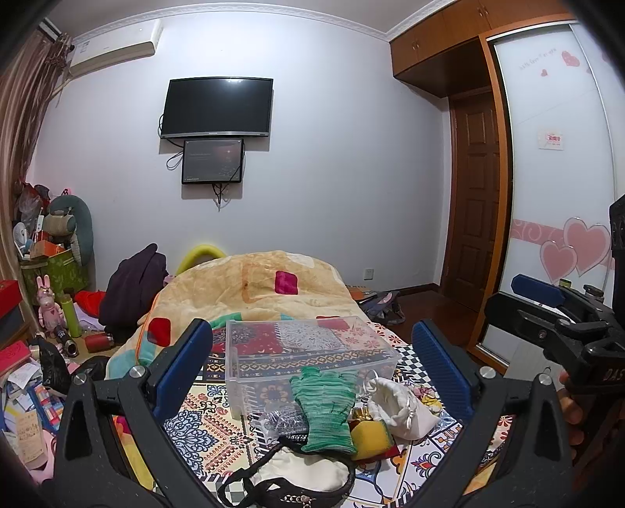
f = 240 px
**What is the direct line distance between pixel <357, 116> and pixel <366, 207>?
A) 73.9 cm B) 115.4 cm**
A)

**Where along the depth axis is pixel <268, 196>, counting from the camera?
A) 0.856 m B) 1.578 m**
B)

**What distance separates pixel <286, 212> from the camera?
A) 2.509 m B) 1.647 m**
B)

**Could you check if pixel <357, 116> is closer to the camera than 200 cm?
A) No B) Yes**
B)

